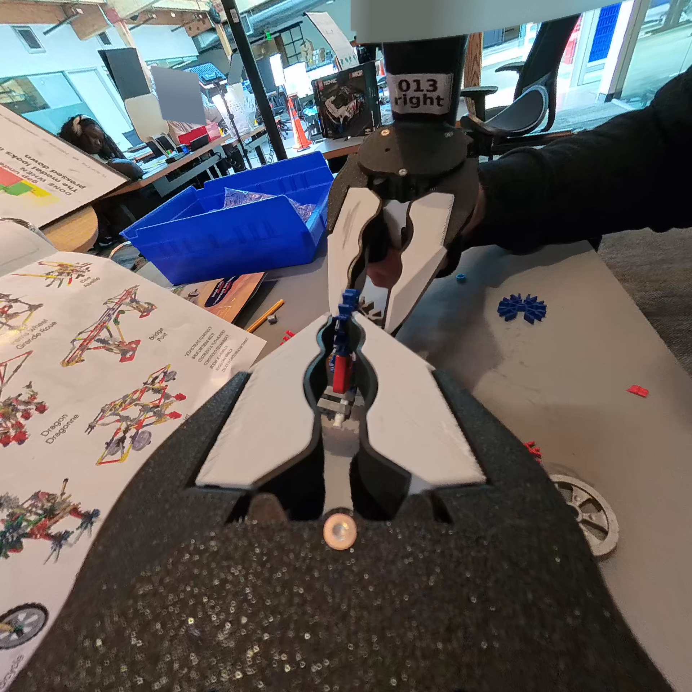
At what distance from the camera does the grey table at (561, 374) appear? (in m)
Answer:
Roughly 0.215 meters.
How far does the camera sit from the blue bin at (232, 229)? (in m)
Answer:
Roughly 0.406 meters.
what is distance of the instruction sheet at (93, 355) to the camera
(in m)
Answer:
Roughly 0.146 meters.
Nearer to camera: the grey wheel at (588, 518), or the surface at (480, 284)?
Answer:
The grey wheel at (588, 518).
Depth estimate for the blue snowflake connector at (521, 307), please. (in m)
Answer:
Roughly 0.265 meters.
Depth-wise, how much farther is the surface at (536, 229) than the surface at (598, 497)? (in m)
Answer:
Roughly 0.145 meters.
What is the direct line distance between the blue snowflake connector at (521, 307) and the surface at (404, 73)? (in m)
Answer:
Roughly 0.201 meters.
